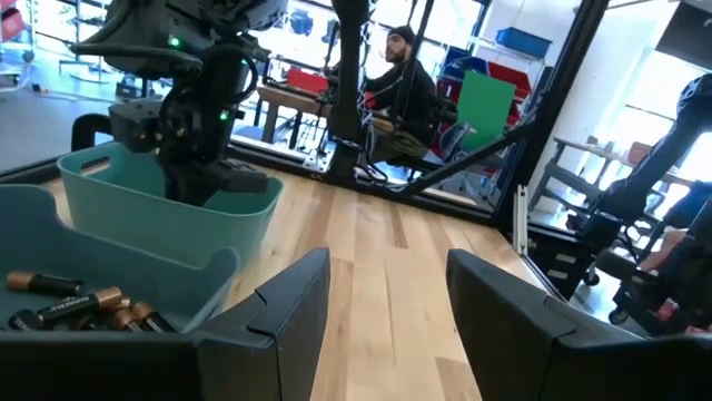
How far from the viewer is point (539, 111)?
26.77 inches

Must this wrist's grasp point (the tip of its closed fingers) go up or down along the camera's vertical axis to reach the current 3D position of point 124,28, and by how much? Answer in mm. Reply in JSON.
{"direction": "up", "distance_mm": 157}

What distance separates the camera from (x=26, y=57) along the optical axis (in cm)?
310.3

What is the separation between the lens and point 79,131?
56.0cm

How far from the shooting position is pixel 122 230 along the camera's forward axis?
0.331 meters

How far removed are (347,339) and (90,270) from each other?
220mm

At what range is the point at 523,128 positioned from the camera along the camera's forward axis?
69.6 cm

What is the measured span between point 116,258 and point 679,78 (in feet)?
14.043

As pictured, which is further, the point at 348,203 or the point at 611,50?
the point at 611,50

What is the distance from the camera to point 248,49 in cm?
34.2

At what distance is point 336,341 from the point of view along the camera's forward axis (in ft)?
0.993

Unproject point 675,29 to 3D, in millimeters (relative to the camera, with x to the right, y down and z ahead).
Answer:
(2655, -1463, 2993)

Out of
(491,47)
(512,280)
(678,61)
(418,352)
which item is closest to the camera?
(512,280)

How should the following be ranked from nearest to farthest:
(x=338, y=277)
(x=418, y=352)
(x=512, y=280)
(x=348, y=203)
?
(x=512, y=280) → (x=418, y=352) → (x=338, y=277) → (x=348, y=203)

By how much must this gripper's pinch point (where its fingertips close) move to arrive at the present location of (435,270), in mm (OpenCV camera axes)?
(88, 65, 352)

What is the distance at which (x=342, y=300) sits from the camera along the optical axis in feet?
1.159

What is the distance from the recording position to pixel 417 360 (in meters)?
0.308

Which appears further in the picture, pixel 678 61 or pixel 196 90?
pixel 678 61

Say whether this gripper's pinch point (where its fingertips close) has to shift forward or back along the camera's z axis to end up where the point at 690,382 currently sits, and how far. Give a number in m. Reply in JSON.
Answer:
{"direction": "back", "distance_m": 0.073}

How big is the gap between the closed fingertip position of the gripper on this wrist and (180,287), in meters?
0.243

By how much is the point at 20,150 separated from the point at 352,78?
92.85 inches

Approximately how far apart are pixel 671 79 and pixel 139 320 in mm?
4248

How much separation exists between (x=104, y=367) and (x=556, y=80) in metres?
0.770

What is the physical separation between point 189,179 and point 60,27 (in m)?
4.121

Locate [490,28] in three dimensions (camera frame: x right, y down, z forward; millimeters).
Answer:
(1067, -1432, 2916)

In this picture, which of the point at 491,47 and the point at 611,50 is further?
the point at 611,50

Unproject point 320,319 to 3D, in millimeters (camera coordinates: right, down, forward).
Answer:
(-10, 29, 91)
